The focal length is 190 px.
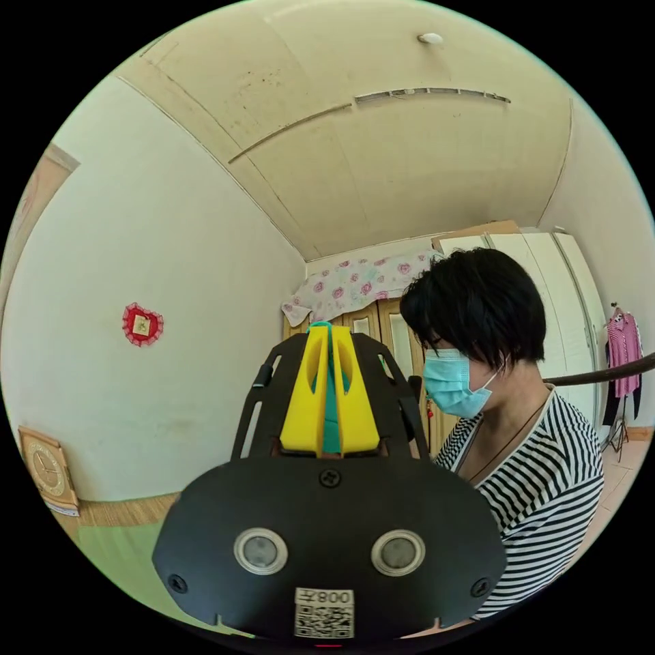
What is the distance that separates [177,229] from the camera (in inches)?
43.50

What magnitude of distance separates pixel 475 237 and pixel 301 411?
295.6cm

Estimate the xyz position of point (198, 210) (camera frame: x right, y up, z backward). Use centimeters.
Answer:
(-121.5, 111.9, -127.8)

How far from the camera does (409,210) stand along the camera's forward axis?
2.020 metres

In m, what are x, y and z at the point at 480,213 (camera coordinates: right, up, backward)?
(1.969, 1.581, -1.760)

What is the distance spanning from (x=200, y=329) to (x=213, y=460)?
3.731 ft

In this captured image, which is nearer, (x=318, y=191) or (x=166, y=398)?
(x=166, y=398)

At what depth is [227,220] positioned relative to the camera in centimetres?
163.3

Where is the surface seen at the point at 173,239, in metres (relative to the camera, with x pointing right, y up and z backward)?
(-1.249, 0.735, -1.090)

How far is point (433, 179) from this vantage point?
150.5 cm

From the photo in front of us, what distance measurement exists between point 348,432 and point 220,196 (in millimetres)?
2357

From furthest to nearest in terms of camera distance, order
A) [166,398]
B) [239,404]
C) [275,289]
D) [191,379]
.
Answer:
[275,289] > [239,404] > [191,379] > [166,398]

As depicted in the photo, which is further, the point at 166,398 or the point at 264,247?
the point at 264,247

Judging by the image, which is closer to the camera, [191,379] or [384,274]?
[191,379]

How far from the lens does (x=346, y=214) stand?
2.214m

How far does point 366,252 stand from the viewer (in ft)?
9.216

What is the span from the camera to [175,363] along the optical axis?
1.115m

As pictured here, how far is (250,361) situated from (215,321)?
0.596 metres

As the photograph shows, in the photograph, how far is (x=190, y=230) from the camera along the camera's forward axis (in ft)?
4.047

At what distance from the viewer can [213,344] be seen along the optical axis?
149.2 cm

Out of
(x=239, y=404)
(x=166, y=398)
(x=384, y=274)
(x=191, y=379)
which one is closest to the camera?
(x=166, y=398)

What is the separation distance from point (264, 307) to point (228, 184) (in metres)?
1.542

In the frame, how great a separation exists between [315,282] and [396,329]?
119.2 cm
